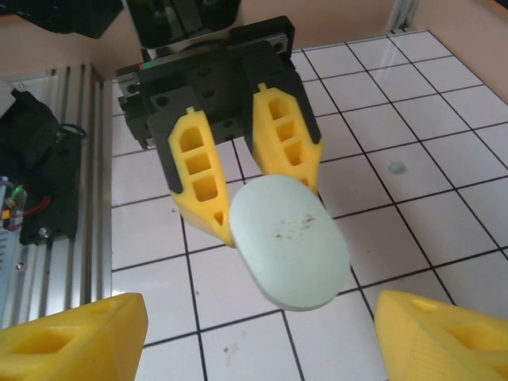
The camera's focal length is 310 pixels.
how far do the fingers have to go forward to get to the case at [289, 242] It's 3.3 centimetres.
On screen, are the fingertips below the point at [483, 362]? No.
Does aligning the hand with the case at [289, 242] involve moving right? Yes
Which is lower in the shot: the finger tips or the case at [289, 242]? In the shot, the finger tips appear lower than the case at [289, 242].
